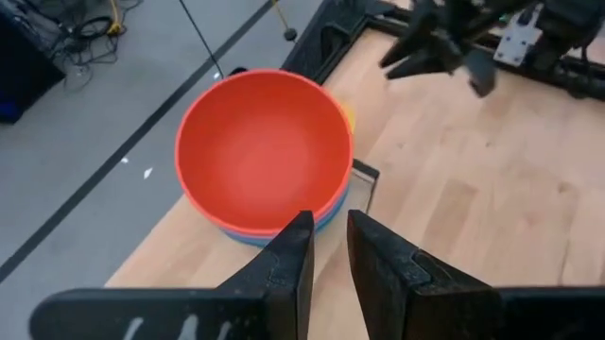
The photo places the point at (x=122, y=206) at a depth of 150.6 cm.
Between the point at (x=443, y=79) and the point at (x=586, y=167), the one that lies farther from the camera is the point at (x=443, y=79).
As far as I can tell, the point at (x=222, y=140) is 29.4 cm from the camera.
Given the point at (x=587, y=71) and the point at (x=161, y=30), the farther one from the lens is the point at (x=161, y=30).
